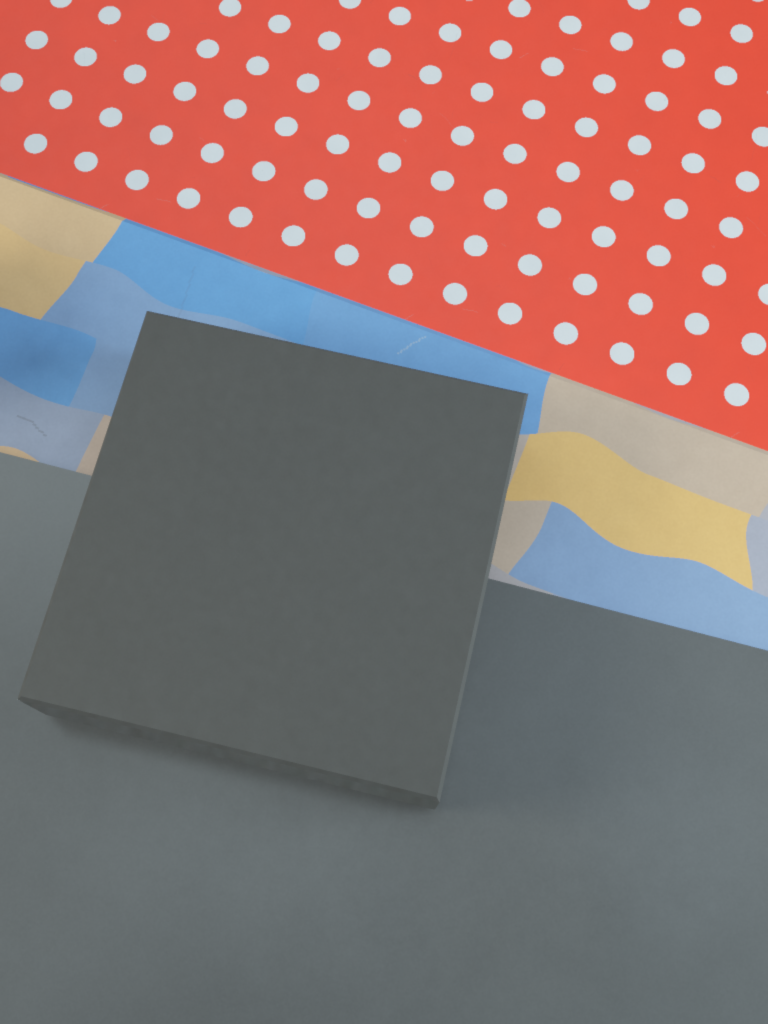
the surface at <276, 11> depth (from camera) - 126.8 centimeters.
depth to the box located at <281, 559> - 25.8 centimeters.
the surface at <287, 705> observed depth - 24.8 centimeters.
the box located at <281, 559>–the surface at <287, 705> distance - 3.2 centimeters.
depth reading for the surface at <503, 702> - 27.2 centimeters.
